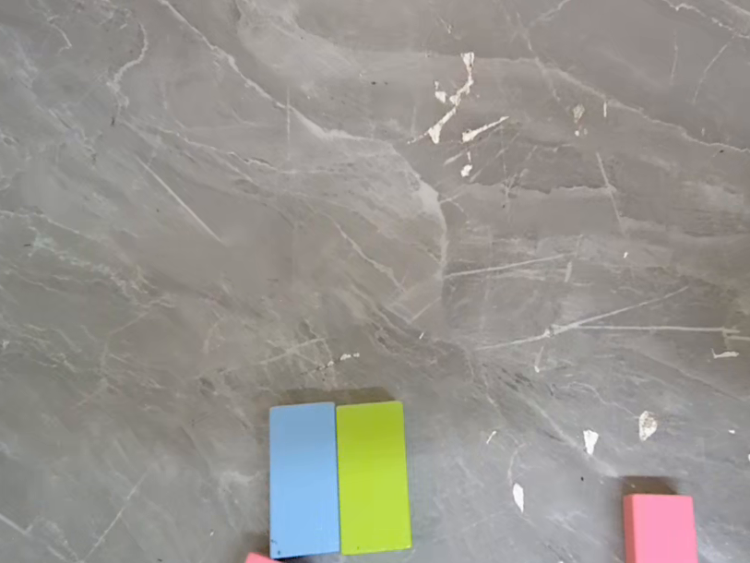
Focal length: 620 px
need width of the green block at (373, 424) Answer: Roughly 0.030m.
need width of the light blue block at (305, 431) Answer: Roughly 0.029m.
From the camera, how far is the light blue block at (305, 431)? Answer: Roughly 0.274m.
